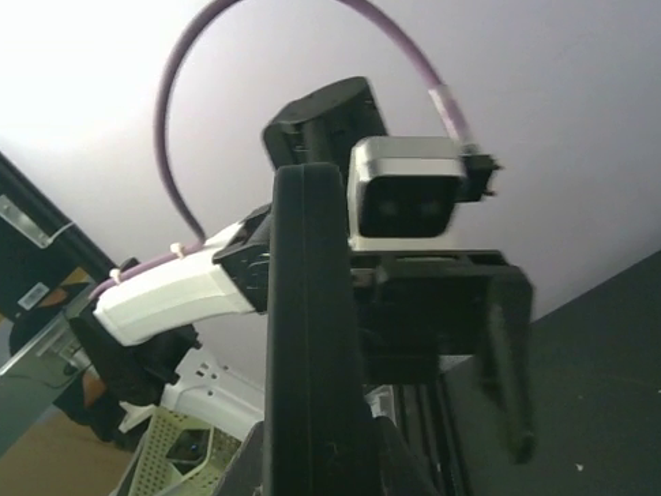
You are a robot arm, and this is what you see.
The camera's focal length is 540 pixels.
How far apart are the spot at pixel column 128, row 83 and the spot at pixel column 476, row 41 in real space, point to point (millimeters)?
448 mm

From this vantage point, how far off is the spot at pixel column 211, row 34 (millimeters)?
668 mm

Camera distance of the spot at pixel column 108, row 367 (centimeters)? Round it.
51 cm

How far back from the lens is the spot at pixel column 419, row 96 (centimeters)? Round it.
69 cm

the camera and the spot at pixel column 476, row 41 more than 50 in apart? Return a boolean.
False

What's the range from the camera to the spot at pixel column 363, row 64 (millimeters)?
677 mm

